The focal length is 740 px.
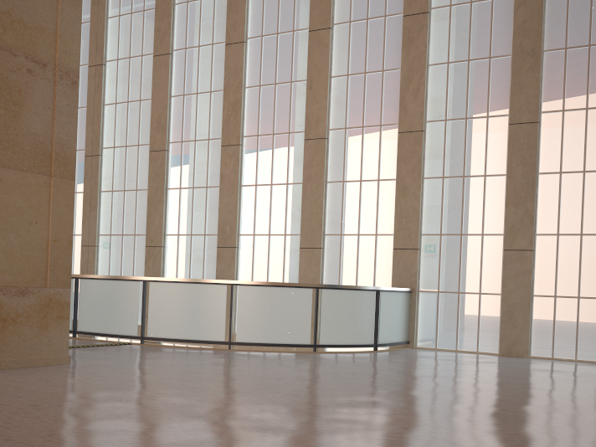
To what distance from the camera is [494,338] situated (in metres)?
20.7

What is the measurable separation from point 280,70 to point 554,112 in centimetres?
914

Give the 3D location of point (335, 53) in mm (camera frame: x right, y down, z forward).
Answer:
(1186, -5361, 24181)

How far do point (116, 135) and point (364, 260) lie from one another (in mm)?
11594

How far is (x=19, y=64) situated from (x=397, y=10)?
13.2 metres

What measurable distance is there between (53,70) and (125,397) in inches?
268

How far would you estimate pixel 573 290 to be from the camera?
19732 mm

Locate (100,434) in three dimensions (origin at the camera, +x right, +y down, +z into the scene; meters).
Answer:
(-2.09, 2.23, 7.65)

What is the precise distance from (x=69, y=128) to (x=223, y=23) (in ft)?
44.1

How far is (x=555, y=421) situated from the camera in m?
9.69

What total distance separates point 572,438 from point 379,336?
11570 millimetres

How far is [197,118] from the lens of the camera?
2679 centimetres

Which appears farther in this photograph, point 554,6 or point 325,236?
point 325,236

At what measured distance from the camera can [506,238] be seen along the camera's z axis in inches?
812

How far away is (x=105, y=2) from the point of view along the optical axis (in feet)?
96.6

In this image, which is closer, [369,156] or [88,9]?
[369,156]

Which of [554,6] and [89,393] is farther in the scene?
[554,6]

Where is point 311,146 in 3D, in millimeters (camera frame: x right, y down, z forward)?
(444, -2464, 24120)

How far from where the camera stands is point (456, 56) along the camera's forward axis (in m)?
22.1

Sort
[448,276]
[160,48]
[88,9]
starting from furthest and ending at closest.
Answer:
1. [88,9]
2. [160,48]
3. [448,276]

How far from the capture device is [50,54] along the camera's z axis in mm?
14003

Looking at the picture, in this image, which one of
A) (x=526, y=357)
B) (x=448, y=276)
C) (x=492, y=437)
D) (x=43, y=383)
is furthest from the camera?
(x=448, y=276)

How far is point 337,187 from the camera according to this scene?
23658 millimetres
